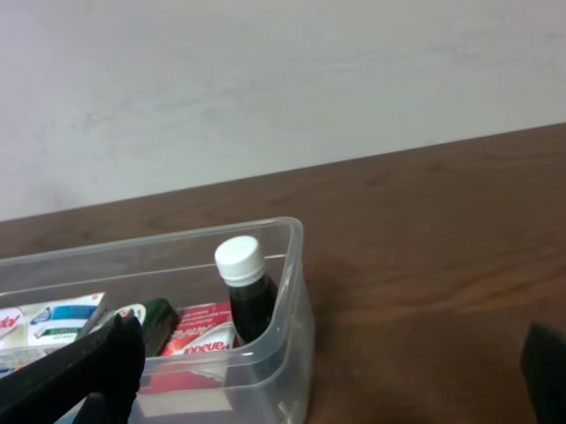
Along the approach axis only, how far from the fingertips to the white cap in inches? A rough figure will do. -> 5
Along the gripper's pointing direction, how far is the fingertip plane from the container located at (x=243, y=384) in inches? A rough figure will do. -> 3
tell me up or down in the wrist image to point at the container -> down
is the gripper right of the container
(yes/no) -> yes
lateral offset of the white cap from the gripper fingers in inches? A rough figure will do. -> left 2
